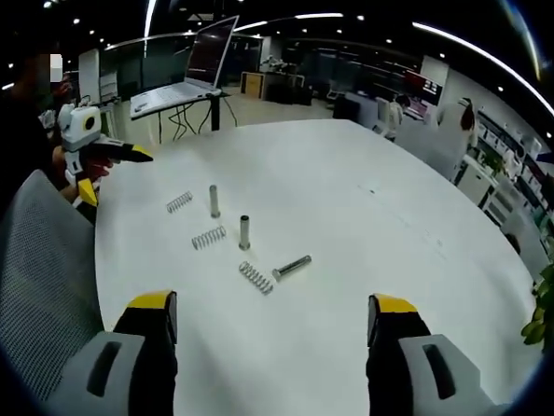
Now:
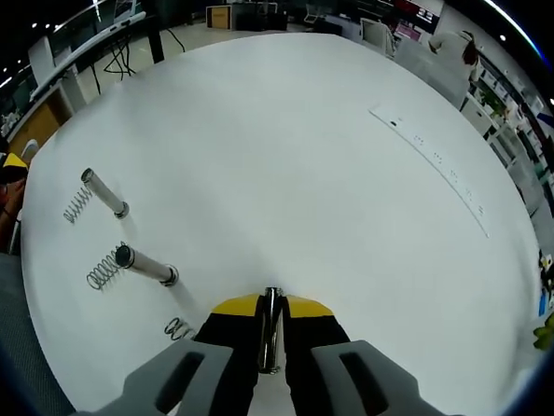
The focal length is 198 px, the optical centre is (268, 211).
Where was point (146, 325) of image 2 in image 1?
[226, 266]
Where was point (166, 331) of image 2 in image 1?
[238, 269]
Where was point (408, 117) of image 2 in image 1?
[387, 187]
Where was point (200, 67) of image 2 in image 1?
[253, 143]
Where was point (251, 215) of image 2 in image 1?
[287, 226]
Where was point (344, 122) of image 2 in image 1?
[339, 190]
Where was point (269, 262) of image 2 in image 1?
[294, 245]
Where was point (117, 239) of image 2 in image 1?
[211, 226]
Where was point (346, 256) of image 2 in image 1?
[332, 249]
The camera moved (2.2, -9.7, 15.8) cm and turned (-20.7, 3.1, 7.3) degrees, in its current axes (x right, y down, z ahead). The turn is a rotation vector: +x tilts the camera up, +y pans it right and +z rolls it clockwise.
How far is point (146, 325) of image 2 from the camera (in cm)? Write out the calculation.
Same point in image 1: (226, 266)
Lens distortion: too large to triangulate
Depth ≈ 10.8 cm
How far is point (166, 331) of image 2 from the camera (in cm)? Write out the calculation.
Same point in image 1: (238, 269)
Lens distortion: too large to triangulate
Depth ≈ 10.9 cm
